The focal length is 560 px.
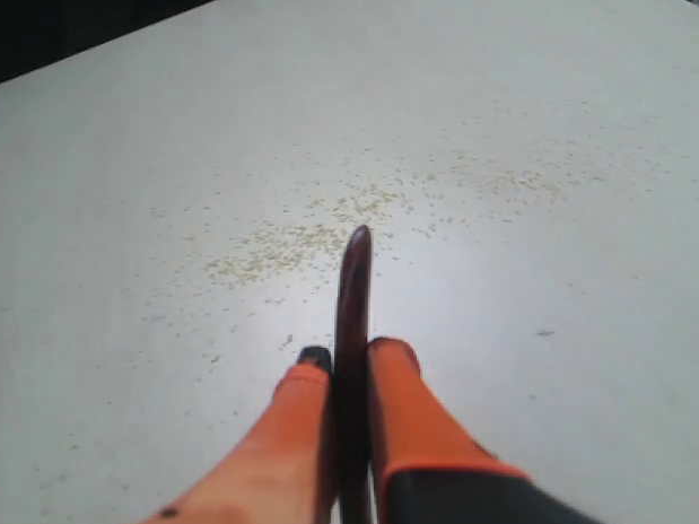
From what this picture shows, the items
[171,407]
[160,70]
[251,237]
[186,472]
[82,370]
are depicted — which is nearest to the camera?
[186,472]

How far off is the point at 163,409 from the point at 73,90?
37.5 cm

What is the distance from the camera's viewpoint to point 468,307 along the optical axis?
26.8 centimetres

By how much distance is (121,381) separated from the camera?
11.25 inches

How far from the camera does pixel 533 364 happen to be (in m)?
0.242

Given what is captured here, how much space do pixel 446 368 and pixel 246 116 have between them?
0.863 ft

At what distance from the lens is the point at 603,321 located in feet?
0.813

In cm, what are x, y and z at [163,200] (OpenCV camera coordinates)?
(-12.6, -4.2, 37.6)

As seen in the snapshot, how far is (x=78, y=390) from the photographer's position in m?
0.288

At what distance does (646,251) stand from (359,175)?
0.164 meters

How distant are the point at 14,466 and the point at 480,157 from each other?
0.293 meters

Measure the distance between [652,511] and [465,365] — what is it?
0.084 metres

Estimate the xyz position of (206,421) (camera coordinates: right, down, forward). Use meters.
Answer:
(-0.066, 0.073, 0.260)

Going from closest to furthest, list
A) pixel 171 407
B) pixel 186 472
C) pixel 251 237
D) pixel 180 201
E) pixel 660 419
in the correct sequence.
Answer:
1. pixel 660 419
2. pixel 186 472
3. pixel 171 407
4. pixel 251 237
5. pixel 180 201

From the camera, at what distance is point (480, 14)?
0.441 meters

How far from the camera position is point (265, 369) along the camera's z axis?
10.65 inches

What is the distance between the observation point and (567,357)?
24.1 cm

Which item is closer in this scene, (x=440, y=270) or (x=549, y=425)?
(x=549, y=425)

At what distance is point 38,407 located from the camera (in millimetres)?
287

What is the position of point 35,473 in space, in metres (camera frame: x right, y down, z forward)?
(-0.145, 0.098, 0.263)

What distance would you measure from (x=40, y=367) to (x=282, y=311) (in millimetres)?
136

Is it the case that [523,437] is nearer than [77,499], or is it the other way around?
[523,437]

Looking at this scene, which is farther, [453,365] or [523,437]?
[453,365]
